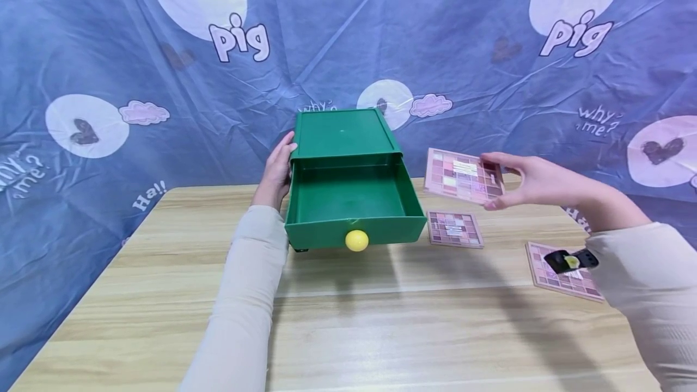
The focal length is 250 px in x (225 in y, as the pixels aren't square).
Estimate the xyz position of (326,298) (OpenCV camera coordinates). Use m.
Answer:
(-0.029, 0.198, 0.441)

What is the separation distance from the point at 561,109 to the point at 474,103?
18.9cm

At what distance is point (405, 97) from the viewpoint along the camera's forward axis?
1.823 feet

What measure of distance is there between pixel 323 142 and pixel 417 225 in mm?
232

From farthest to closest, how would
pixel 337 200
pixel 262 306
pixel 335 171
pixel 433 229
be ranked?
pixel 433 229, pixel 335 171, pixel 337 200, pixel 262 306

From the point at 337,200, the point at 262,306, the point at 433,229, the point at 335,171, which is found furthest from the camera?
the point at 433,229

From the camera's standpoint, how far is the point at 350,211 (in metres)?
0.416

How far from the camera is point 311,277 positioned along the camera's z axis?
0.472 meters

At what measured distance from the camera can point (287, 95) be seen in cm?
53.2

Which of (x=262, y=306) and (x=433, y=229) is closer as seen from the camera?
(x=262, y=306)

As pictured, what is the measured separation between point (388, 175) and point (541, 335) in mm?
368

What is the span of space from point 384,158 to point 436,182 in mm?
159

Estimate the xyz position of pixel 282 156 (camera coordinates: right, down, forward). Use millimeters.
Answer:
(-100, -73, 418)

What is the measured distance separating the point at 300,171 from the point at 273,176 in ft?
0.253

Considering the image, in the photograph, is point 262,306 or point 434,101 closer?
point 262,306

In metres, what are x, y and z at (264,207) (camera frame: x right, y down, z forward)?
(-0.117, 0.018, 0.375)

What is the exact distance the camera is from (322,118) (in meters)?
0.530

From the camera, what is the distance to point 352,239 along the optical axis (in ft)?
1.081

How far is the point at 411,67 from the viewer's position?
509 mm

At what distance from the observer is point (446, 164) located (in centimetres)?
37.7

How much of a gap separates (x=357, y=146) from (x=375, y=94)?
187mm

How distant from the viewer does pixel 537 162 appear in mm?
299

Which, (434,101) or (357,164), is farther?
(434,101)
